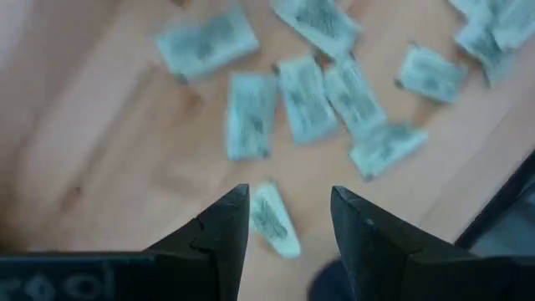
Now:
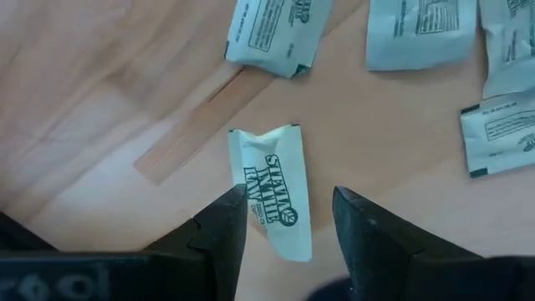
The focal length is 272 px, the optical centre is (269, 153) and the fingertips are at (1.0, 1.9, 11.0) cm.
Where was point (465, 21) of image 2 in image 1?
[330, 115]
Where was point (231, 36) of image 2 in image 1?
[228, 147]
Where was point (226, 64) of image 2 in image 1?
[228, 160]
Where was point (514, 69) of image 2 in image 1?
[360, 125]
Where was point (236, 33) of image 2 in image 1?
[230, 145]
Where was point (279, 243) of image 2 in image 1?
[279, 249]
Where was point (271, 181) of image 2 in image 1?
[268, 215]
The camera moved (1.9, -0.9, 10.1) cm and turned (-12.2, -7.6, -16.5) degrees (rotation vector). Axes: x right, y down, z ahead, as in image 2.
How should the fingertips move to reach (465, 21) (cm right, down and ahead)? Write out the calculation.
Match in image 1: (330, 115)
Lens distortion: small
Corrected for the turn = (330, 115) rotated by (12.2, 7.6, 16.5) degrees = (391, 78)
Disparity in x = 391 − 465 = -74 px
Pixels from centre = 391 − 269 = 122 px
Depth = (focal length × move right − pixels from centre × move ahead) ÷ disparity = (272 × 1.9 − 122 × 10.1) ÷ (-74) = (516.8 − 1232.2) ÷ (-74) = -715.4 ÷ (-74) = 9.7 cm
Right of the camera = (x − centre x) × depth ÷ focal length = (465 − 269) × 9.7 ÷ 272 = 7.0 cm
Down from the camera = (y − centre y) × depth ÷ focal length = (21 − 153) × 9.7 ÷ 272 = -4.7 cm
Offset = (right, down, depth) − fingertips = (7.0, -4.7, 9.7) − (1.0, 1.9, 11.0) = (6.0, -6.6, -1.3) cm
Between the fingers? no
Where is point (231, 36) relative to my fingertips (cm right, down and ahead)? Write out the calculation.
Match in image 1: (228, 147)
Lens distortion: small
Corrected for the turn = (228, 147) rotated by (12.2, 7.6, 16.5) degrees = (275, 82)
Disparity in y = 82 − 36 = 46 px
Pixels from centre = 82 − 153 = -71 px
Depth = (focal length × move down − pixels from centre × move ahead) ÷ disparity = (272 × (-0.9) − (-71) × 10.1) ÷ 46 = (-244.8 − (-717.1)) ÷ 46 = 472.3 ÷ 46 = 10.3 cm
Right of the camera = (x − centre x) × depth ÷ focal length = (231 − 269) × 10.3 ÷ 272 = -1.4 cm
Down from the camera = (y − centre y) × depth ÷ focal length = (36 − 153) × 10.3 ÷ 272 = -4.4 cm
Offset = (right, down, depth) − fingertips = (-1.4, -4.4, 10.3) − (1.0, 1.9, 11.0) = (-2.4, -6.3, -0.7) cm
Between the fingers? no
